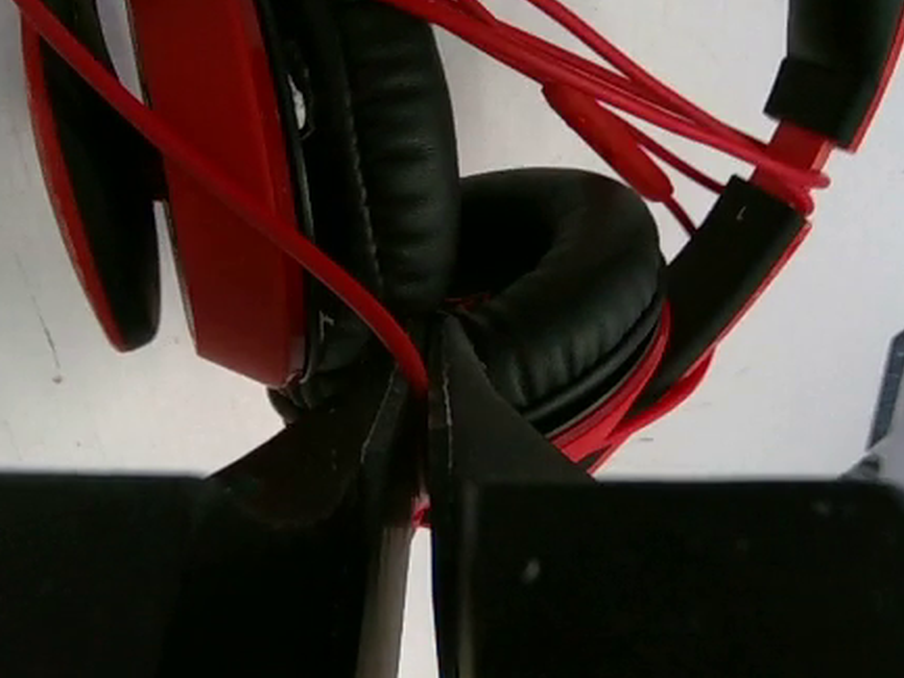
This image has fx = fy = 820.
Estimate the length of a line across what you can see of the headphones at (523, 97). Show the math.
Real size ≈ 15.7 cm
Edges: (28, 97), (879, 97)
Size in pixels = 879 - 28 = 851 px
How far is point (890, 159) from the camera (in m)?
0.48
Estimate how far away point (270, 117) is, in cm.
12.7
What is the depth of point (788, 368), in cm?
50.2
